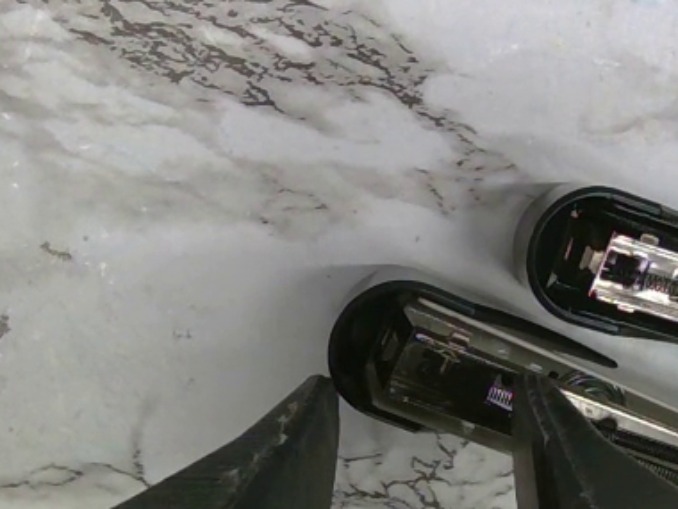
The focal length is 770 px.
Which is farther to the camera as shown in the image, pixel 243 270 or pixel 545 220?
pixel 243 270

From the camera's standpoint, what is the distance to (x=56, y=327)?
16.7 cm

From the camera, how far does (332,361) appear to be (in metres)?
0.162

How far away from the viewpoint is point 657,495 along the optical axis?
0.082 m

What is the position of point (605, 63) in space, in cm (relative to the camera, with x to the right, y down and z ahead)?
(5.7, -4.1, 16.1)

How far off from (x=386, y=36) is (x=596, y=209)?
0.180ft

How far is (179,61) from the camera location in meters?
0.157

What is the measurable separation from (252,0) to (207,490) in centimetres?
10.0

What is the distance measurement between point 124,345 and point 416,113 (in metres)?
0.077

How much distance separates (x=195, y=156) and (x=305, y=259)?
0.099ft

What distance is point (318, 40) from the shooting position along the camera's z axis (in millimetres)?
158

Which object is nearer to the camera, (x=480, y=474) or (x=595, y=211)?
(x=595, y=211)

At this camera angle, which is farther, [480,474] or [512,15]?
[480,474]

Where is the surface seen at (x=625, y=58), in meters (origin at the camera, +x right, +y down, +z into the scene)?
(0.062, -0.042, 0.161)

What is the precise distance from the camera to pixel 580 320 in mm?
144

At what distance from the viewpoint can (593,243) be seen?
141 mm

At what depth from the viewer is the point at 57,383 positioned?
16.9cm

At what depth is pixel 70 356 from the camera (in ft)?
0.550

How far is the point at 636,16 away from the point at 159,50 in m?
0.097

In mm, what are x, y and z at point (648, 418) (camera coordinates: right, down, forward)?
(68, 36, 160)
